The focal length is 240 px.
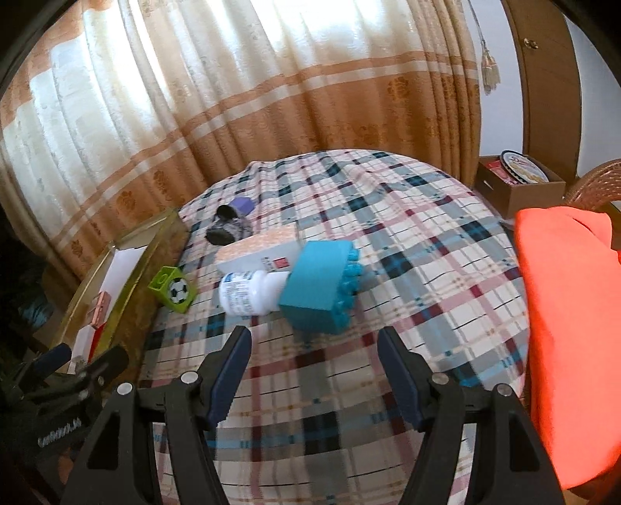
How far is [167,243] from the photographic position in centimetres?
28.2

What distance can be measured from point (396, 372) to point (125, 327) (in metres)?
0.239

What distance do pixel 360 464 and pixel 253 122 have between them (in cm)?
67.2

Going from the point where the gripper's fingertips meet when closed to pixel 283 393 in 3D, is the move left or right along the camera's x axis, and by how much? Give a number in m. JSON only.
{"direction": "left", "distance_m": 0.021}

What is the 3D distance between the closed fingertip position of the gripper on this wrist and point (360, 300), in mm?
55

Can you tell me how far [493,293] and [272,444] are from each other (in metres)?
0.171

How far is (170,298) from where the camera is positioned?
204 mm

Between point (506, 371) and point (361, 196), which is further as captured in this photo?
point (361, 196)

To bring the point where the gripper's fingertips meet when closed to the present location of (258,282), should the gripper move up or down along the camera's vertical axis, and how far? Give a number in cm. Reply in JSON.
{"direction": "up", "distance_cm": 2.5}

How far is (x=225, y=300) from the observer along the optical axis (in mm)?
174

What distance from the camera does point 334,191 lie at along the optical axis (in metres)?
0.302

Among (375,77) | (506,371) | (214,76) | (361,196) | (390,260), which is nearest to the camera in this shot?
(506,371)

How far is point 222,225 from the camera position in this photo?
27.1 cm

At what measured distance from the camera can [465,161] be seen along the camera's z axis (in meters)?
0.640

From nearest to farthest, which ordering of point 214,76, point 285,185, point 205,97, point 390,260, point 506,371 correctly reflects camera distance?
point 506,371 < point 390,260 < point 285,185 < point 214,76 < point 205,97

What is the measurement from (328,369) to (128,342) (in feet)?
0.642

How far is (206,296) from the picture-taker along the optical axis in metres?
0.233

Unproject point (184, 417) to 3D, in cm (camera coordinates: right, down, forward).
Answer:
(-3.8, 4.4, 5.2)

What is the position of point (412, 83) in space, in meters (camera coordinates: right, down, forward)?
(0.299, -0.556, 0.515)

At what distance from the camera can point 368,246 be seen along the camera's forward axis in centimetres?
20.9

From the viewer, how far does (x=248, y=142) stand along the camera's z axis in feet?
1.827

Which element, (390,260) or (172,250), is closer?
(390,260)

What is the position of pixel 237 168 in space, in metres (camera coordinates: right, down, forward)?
(-0.216, -0.279, 0.611)

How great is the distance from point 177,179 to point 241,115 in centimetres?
28.6

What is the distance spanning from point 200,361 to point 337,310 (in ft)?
0.412

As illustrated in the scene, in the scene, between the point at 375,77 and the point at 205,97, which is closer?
the point at 205,97

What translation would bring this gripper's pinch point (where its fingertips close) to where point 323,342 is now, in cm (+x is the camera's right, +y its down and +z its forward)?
(0.5, 1.5, 2.9)
